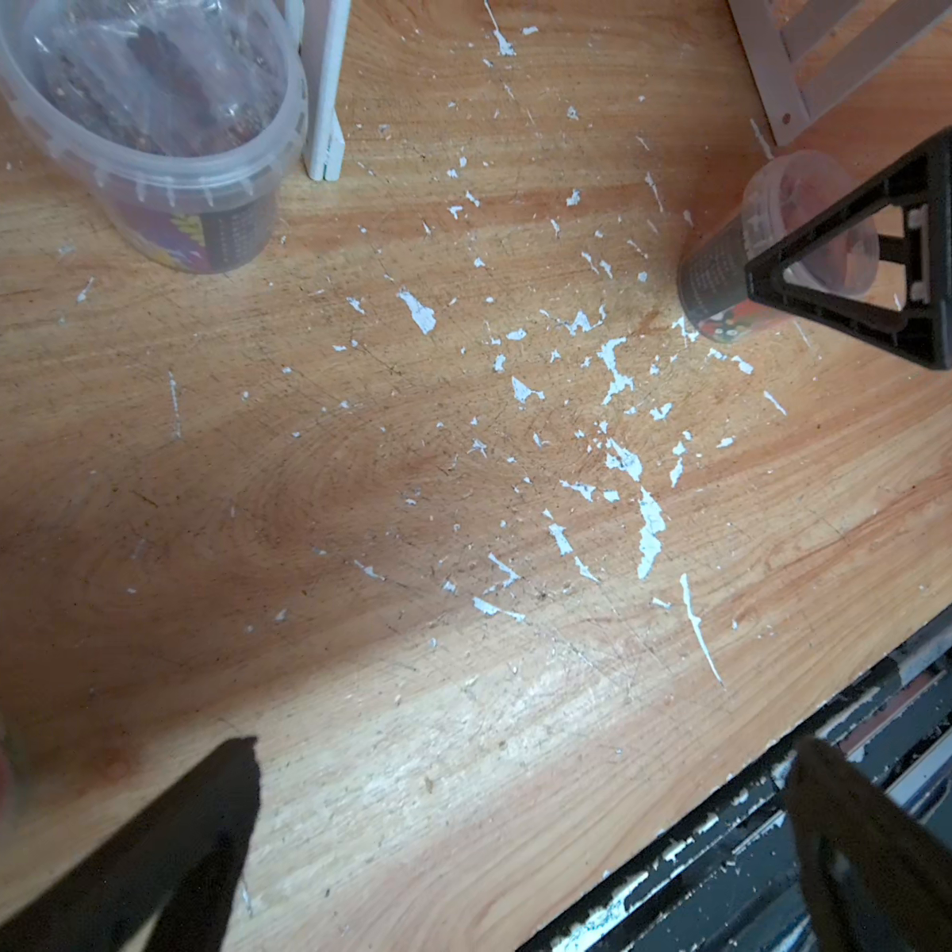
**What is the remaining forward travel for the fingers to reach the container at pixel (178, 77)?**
10.6 cm

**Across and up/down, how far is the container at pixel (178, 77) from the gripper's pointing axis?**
9.0 cm left / 10.9 cm up

